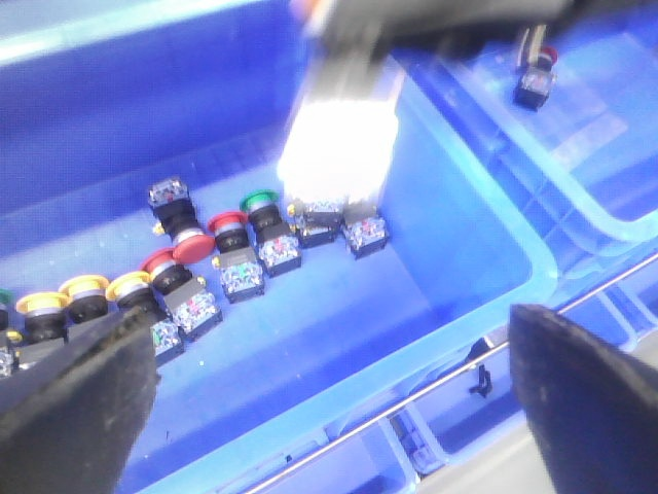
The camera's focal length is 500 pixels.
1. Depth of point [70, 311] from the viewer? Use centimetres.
40.6
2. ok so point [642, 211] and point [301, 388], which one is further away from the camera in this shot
point [642, 211]
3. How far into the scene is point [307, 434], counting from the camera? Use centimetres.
25.3
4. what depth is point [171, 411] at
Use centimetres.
39.9
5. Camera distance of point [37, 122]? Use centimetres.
40.4
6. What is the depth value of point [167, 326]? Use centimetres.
40.6
